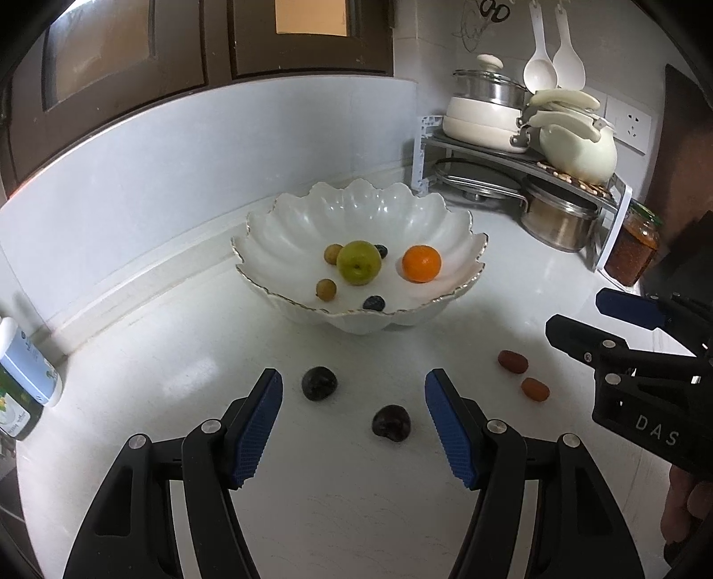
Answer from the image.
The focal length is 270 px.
does point (165, 346) exceed 40 centimeters in distance from the camera
Answer: No.
Guess how far point (221, 297) is from the lens. Reply in plain English.
Answer: Judging by eye, point (221, 297) is 31.6 centimeters from the camera.
Can you tell me whether point (285, 299) or point (528, 283) is closer to the camera? Reply in plain English.
Answer: Of point (285, 299) and point (528, 283), the shallower in depth is point (285, 299).
Point (406, 188) nearer to the lens than point (335, 174)?
Answer: Yes.
what is distance between point (528, 283) and point (335, 174)
Reply in plain English.
Answer: The straight-line distance between point (528, 283) and point (335, 174) is 36.3 centimeters.
